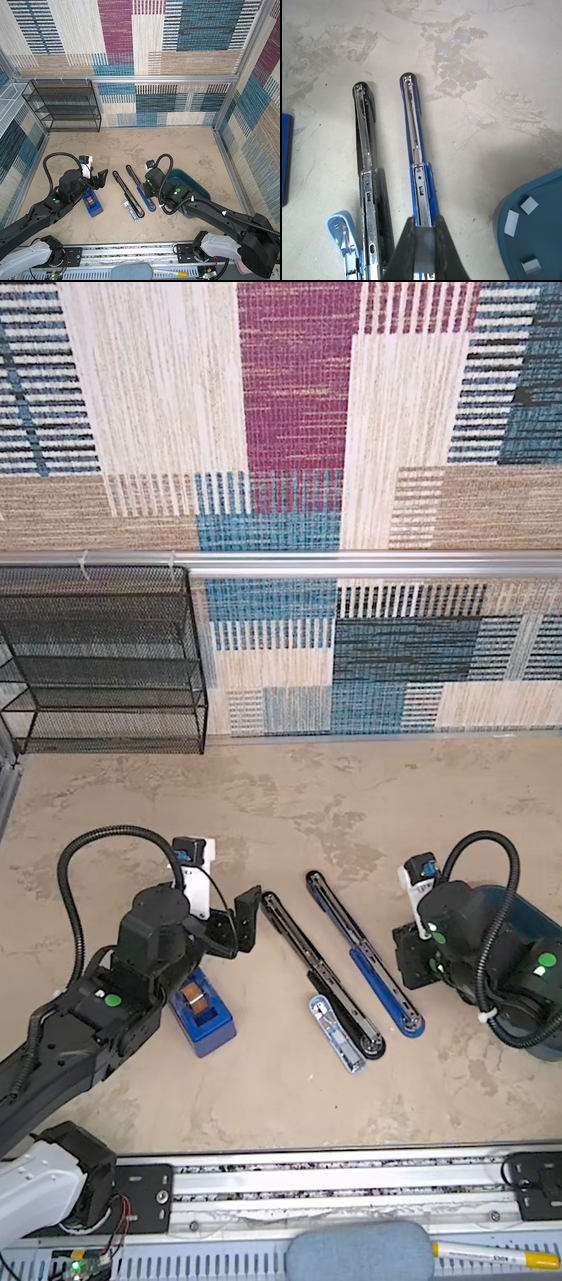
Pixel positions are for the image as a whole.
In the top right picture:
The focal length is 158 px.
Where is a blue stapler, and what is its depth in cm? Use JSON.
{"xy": [412, 116], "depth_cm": 23.1}
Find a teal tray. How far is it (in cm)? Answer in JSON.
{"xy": [543, 179], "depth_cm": 15.1}
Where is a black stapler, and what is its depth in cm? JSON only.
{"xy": [365, 126], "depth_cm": 23.8}
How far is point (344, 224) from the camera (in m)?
0.20
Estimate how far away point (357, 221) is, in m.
0.23
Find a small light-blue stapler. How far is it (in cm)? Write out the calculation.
Location: (342, 230)
Endpoints: (338, 250), (359, 242)
Size in pixels = √((359 - 338)² + (250 - 242)²) = 22 px
Actual size ≈ 2.9 cm
Depth = focal length × actual size / size in pixels = 158 × 2.9 / 22 = 20.8 cm
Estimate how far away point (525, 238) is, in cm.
19.1
